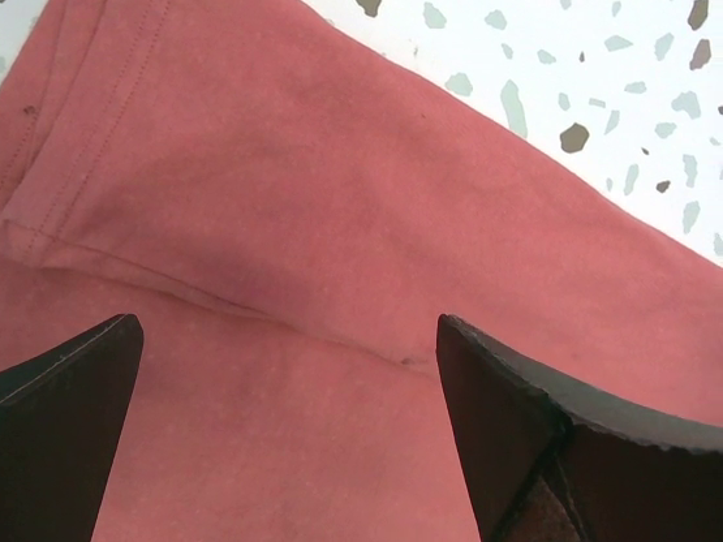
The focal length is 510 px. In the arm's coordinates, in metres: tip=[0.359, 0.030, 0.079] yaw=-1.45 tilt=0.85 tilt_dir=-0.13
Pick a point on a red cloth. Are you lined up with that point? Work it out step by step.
Red cloth: pixel (189, 140)
Spot straight below the gripper: (248, 295)
Error right in the image ≈ -0.025 m
Error up in the image ≈ 0.063 m
Image right, in the arm's axes = (cos(yaw), sin(yaw)) = (cos(-1.45), sin(-1.45)) = (0.121, -0.993)
Image up, in the arm's axes = (-sin(yaw), cos(yaw)) = (0.993, 0.121)
Move = error right × image right + error up × image up = -0.025 × (0.121, -0.993) + 0.063 × (0.993, 0.121) = (0.060, 0.032) m
Target = tip + move = (0.359, 0.030) + (0.060, 0.032) = (0.419, 0.062) m
Distance to move = √(0.060² + 0.032²) = 0.068 m
Lined up (within 0.02 m)? 0.068 ≥ 0.02, so no
